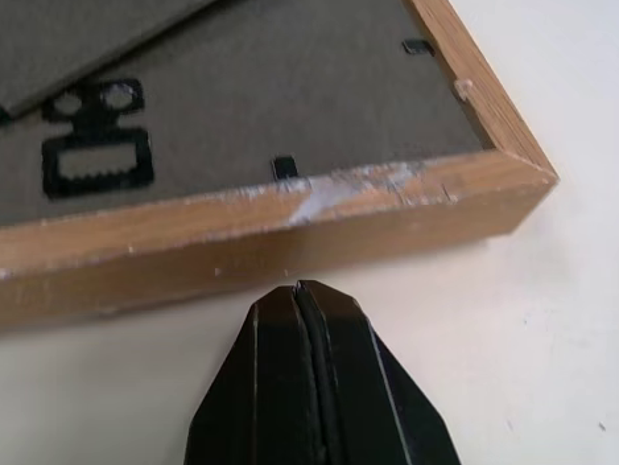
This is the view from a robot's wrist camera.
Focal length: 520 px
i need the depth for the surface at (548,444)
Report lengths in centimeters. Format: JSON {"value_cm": 10.4}
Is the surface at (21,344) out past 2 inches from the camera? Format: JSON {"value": true}
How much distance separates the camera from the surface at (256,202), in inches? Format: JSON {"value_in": 3.7}
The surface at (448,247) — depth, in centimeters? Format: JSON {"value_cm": 12.9}
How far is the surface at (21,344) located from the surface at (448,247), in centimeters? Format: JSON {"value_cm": 9.8}
